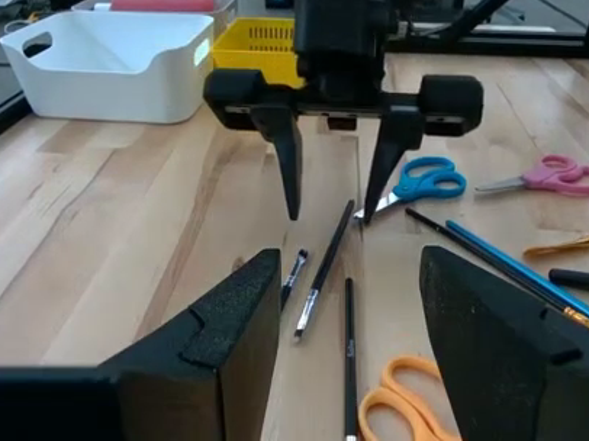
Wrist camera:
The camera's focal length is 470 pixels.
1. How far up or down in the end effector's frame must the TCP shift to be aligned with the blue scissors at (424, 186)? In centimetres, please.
7.9cm down
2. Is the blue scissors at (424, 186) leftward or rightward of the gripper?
Right
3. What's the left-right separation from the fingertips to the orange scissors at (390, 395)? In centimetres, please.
3.0cm to the right
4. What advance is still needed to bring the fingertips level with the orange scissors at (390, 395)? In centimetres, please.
8.7cm
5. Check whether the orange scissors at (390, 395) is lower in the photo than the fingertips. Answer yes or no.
Yes
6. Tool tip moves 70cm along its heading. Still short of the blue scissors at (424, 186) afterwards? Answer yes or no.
No
